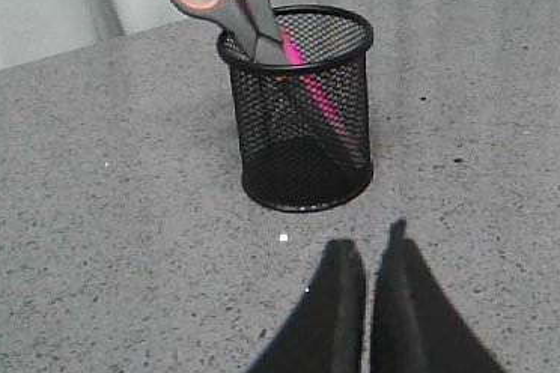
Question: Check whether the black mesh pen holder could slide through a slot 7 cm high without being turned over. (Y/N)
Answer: N

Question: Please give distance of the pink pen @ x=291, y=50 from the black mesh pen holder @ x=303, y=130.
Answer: approximately 4.8 cm

